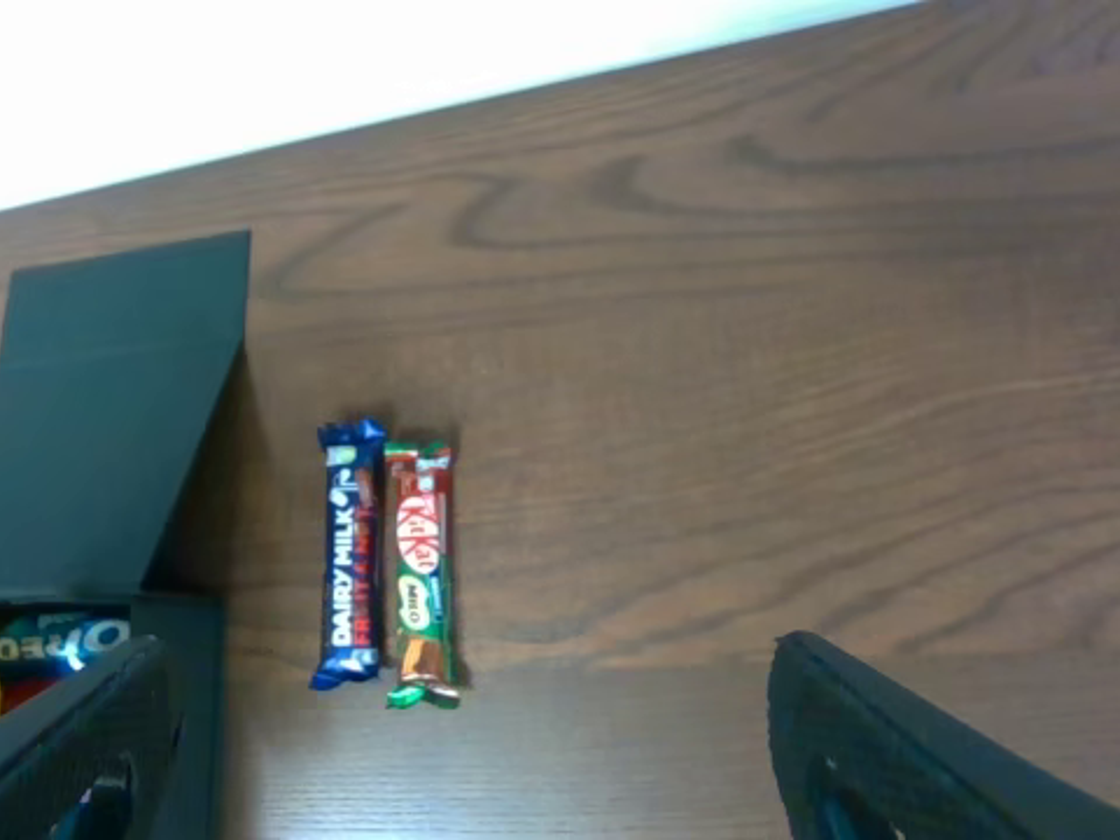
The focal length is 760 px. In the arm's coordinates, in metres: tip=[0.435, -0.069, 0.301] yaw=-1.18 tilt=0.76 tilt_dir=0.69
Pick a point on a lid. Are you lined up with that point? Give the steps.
Lid: pixel (33, 514)
Where the gripper would land if lowered straight down: (627, 657)
Error right in the image ≈ -0.323 m
Error up in the image ≈ 0.075 m
Image right, in the arm's axes = (cos(yaw), sin(yaw)) = (cos(-1.18), sin(-1.18)) = (0.381, -0.925)
Image up, in the arm's axes = (-sin(yaw), cos(yaw)) = (0.925, 0.381)
Move = error right * image right + error up * image up = -0.323 * (0.381, -0.925) + 0.075 * (0.925, 0.381) = (-0.054, 0.327) m
New position = tip + move = (0.435, -0.069) + (-0.054, 0.327) = (0.381, 0.258) m
Distance to move = sqrt((-0.054)^2 + 0.327^2) = 0.331 m
Lined up (within 0.02 m)? 0.331 >= 0.02, so no
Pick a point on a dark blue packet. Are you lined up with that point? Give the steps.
Dark blue packet: pixel (351, 439)
Where the gripper would land if lowered straight down: (627, 657)
Error right in the image ≈ -0.147 m
Error up in the image ≈ 0.117 m
Image right, in the arm's axes = (cos(yaw), sin(yaw)) = (cos(-1.18), sin(-1.18)) = (0.381, -0.925)
Image up, in the arm's axes = (-sin(yaw), cos(yaw)) = (0.925, 0.381)
Move = error right * image right + error up * image up = -0.147 * (0.381, -0.925) + 0.117 * (0.925, 0.381) = (0.052, 0.181) m
New position = tip + move = (0.435, -0.069) + (0.052, 0.181) = (0.487, 0.112) m
Distance to move = sqrt(0.052^2 + 0.181^2) = 0.188 m
Lined up (within 0.02 m)? 0.188 >= 0.02, so no
